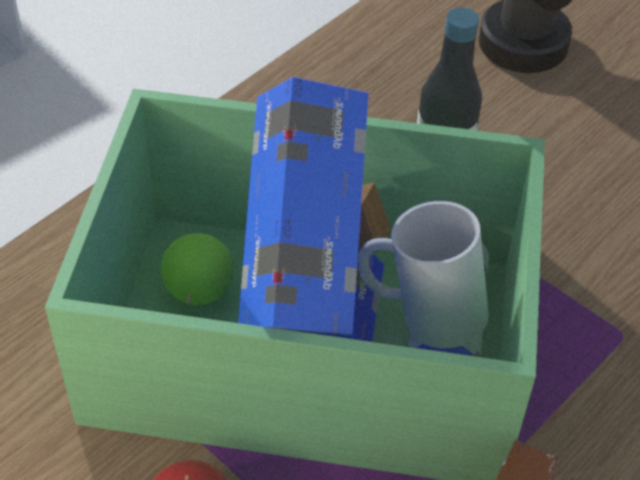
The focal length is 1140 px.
(1) From where this photo was taken, how far away is the box near <304, 208> in centimetres?
Solution: Depth: 88.4 centimeters.
(2) Please tell me the depth of the mug near <439, 286> as seen from the camera. (Unit: centimetres)
Solution: Its depth is about 93.6 centimeters.
(3) What depth would a depth sensor at the camera report for the point at <242, 127> in centimetres?
Solution: 105.9 centimeters or so.
(4) What depth does the camera see the point at <50, 400> at in centimetres?
Solution: Maybe 103.6 centimeters.
(5) Is the point at <124, 249> more in the foreground than the point at <517, 125>?
Solution: yes
(6) Which sits further from the lens, the point at <325, 395> or the point at <406, 178>?
Solution: The point at <406, 178>, it's more distant.
